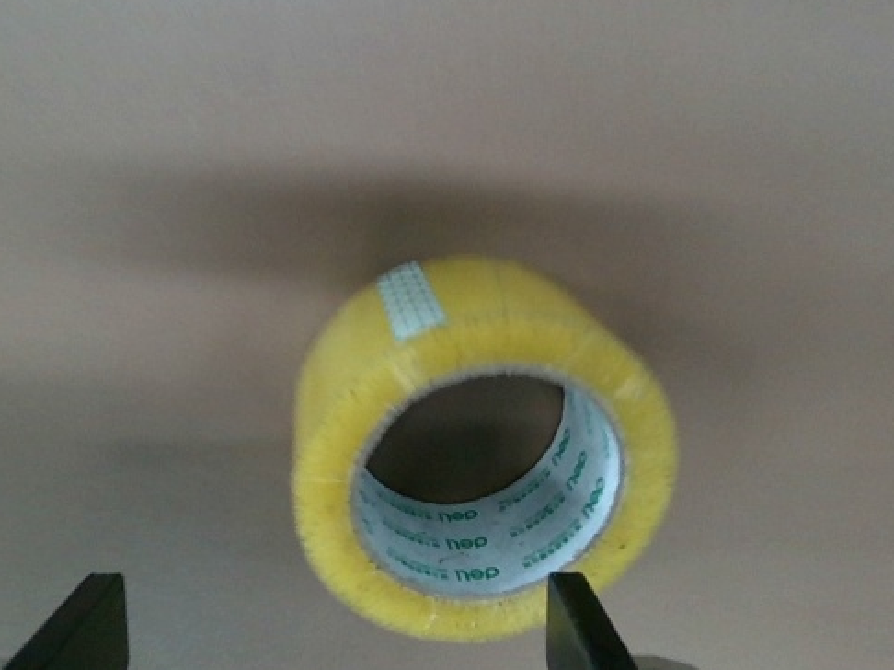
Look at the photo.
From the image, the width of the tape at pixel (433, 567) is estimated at 11.1 centimetres.
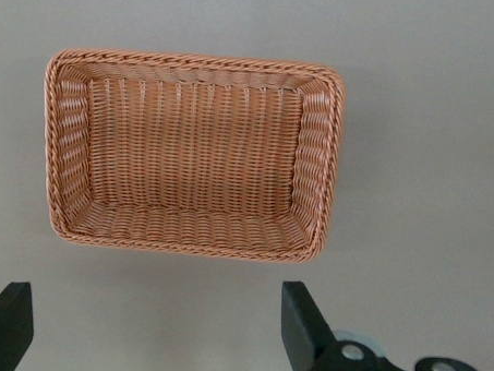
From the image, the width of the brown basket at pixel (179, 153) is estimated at 24.0 centimetres.
